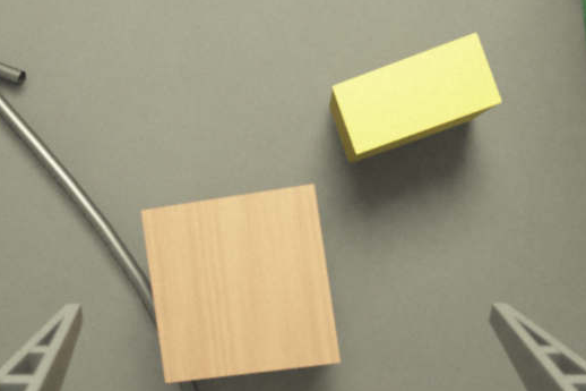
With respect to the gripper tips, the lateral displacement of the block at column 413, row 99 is 4.7 cm to the right.
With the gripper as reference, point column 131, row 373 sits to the left.
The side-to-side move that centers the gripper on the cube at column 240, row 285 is 0.8 cm to the left.
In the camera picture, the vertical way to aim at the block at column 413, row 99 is up.
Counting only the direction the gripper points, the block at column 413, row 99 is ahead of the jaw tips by 9.3 cm.
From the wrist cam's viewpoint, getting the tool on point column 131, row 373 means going down.
